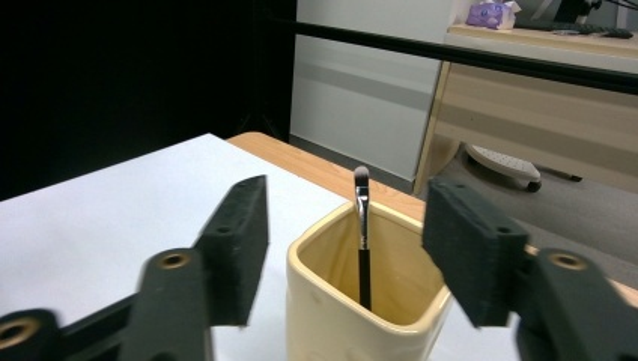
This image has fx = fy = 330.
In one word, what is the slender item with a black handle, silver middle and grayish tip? Brush
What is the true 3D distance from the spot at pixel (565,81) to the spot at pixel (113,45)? Close to 1295 mm.
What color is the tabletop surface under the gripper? White with a wood-colored edge
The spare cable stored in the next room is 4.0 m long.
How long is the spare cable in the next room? 4.0 m
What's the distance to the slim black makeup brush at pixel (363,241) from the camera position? I'd estimate 208 mm.
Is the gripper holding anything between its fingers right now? No, it doesn't appear to be
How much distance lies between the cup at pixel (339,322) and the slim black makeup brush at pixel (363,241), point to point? ~63 mm
